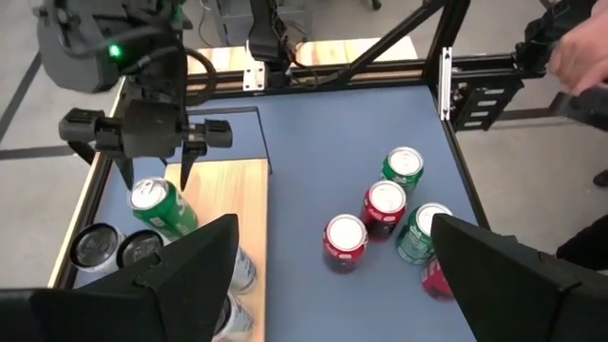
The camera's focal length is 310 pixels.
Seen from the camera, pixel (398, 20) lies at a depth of 201 cm.
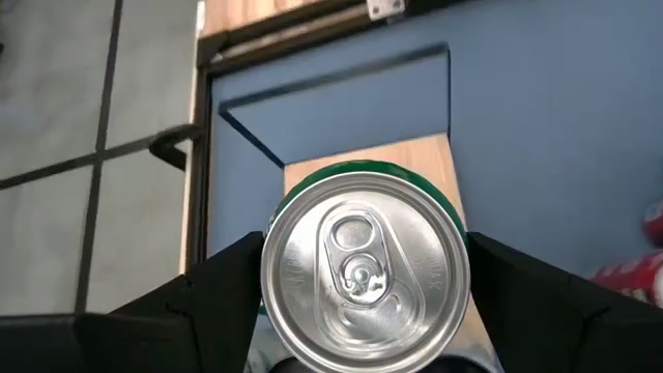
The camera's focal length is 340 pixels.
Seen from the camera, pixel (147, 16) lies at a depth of 190 cm.
